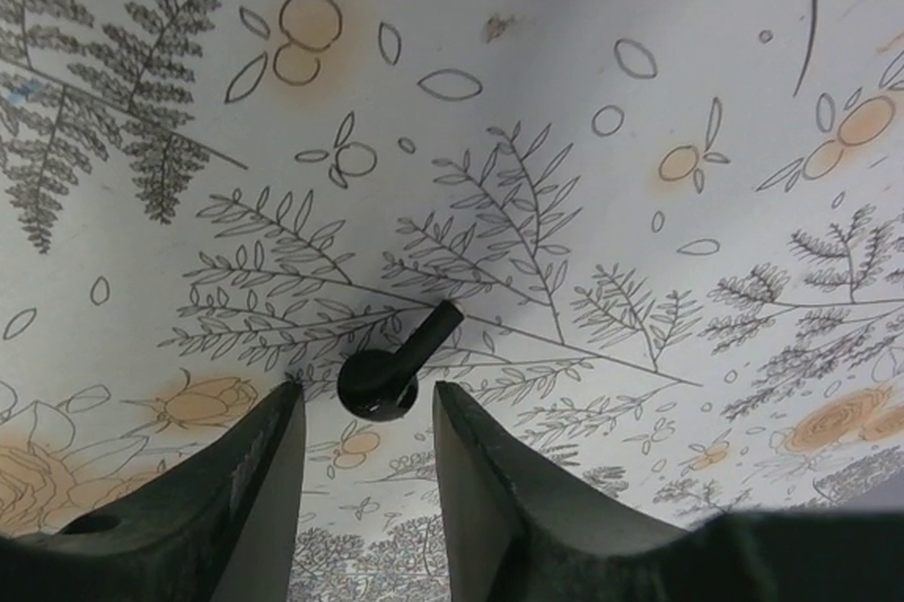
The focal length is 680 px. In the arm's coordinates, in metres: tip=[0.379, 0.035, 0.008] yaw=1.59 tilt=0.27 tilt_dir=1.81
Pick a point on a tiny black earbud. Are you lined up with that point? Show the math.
Tiny black earbud: pixel (376, 379)
Going straight down, the gripper lands at: (367, 391)
Error right in the image ≈ 0.001 m
Error up in the image ≈ 0.007 m
Image right, in the arm's axes = (cos(yaw), sin(yaw)) = (cos(1.59), sin(1.59)) = (-0.019, 1.000)
Image up, in the arm's axes = (-sin(yaw), cos(yaw)) = (-1.000, -0.019)
Move = error right × image right + error up × image up = 0.001 × (-0.019, 1.000) + 0.007 × (-1.000, -0.019) = (-0.007, 0.001) m
Goal = tip + move = (0.379, 0.035) + (-0.007, 0.001) = (0.372, 0.036) m
Length of the move = √((-0.007)² + 0.001²) = 0.007 m
Lined up (within 0.02 m)? 0.007 < 0.02, so yes
